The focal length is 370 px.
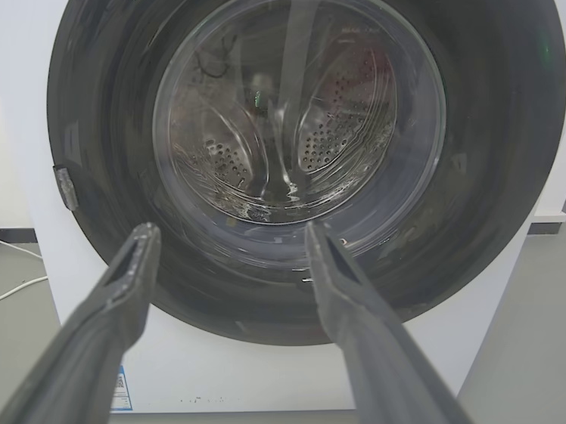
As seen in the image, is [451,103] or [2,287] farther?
[2,287]

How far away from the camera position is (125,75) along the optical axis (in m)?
0.331

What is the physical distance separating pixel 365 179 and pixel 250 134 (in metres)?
0.151

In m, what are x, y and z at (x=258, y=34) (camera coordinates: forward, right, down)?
(0.370, -0.024, -0.179)

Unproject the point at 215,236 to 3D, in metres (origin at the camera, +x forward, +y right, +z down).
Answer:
(0.454, -0.083, 0.031)

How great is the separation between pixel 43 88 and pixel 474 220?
468 mm

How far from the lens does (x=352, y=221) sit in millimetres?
471

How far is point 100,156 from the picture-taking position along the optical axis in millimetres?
356

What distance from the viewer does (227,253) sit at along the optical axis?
0.453 metres

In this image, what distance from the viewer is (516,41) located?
1.111ft

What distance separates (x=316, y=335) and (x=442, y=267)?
6.69 inches

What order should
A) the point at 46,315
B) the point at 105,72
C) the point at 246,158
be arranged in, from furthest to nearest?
the point at 46,315
the point at 246,158
the point at 105,72

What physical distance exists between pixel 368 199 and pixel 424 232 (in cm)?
7.3

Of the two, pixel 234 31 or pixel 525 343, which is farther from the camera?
pixel 525 343

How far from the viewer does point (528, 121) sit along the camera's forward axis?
365mm

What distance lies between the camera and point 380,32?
36.0 centimetres

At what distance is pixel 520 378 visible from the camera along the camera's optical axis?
29.09 inches

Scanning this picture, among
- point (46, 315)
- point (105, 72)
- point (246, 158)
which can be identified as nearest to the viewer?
point (105, 72)

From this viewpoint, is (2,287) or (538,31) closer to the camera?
(538,31)

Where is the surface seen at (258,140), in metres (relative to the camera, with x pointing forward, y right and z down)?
(0.447, -0.030, -0.087)

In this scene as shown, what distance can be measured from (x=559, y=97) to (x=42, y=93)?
47.8cm

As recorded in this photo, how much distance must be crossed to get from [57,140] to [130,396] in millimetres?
426

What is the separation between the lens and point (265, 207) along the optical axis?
481 millimetres
